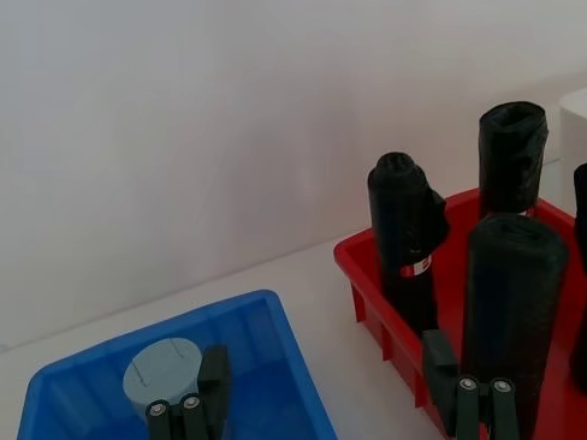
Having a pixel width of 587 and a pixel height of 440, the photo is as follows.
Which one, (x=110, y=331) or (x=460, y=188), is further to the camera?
(x=460, y=188)

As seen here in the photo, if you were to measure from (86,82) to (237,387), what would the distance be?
263 millimetres

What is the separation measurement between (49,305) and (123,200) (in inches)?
5.02

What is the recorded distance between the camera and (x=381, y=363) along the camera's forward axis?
372 millimetres

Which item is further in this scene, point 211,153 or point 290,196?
point 290,196

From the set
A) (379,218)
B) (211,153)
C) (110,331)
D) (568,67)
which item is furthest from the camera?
(568,67)

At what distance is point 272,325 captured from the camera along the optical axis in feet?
1.178

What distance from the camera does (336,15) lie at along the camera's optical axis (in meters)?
0.397

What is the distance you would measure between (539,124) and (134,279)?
374 mm

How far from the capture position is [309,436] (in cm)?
32.7

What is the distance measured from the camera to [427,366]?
170 mm

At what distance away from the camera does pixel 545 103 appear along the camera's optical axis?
51.3 centimetres

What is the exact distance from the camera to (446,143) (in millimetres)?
500

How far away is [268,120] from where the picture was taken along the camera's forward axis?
1.400 feet

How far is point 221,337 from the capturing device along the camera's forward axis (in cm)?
35.8

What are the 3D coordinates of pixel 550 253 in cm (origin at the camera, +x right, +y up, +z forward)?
(11.3, -1.5, 20.5)

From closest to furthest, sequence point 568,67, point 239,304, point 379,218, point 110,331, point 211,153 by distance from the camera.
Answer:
point 379,218
point 239,304
point 211,153
point 110,331
point 568,67

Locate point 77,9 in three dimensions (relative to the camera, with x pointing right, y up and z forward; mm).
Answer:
(-156, 153, 338)

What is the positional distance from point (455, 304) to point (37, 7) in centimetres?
39.7

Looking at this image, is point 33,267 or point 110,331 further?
point 110,331

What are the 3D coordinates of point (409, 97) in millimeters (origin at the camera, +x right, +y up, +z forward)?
(114, 120, 458)

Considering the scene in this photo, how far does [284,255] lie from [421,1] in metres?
0.281

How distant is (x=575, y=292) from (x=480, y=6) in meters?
0.271
